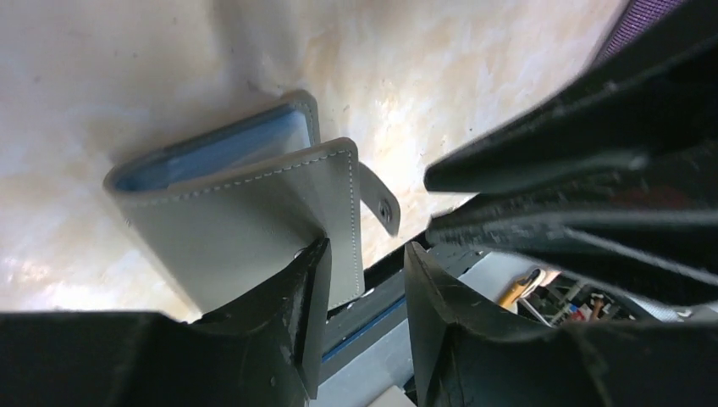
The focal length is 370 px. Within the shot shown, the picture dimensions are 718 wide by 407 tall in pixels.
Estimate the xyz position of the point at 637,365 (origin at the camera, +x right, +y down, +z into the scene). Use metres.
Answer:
(0.023, 0.013, 0.030)

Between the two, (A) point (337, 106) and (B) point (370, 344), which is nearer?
(A) point (337, 106)

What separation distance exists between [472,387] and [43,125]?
120 millimetres

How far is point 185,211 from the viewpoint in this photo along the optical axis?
11.6 cm

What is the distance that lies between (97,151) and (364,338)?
0.31 m

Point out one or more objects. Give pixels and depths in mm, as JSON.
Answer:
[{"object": "card holder", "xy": [237, 220], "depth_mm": 125}]

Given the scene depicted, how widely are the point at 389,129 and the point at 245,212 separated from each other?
0.10m

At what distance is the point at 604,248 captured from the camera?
0.11m

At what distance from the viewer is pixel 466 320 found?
71mm

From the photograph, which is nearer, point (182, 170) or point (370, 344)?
point (182, 170)

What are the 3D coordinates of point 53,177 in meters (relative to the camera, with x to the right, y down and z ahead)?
(-0.091, -0.008, 0.106)

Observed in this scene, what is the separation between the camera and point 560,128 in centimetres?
9.6

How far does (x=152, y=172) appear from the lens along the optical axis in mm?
117

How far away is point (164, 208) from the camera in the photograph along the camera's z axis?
11.2 centimetres

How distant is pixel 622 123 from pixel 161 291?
181mm

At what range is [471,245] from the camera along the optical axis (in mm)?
114

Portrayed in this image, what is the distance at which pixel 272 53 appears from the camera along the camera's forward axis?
0.406 feet
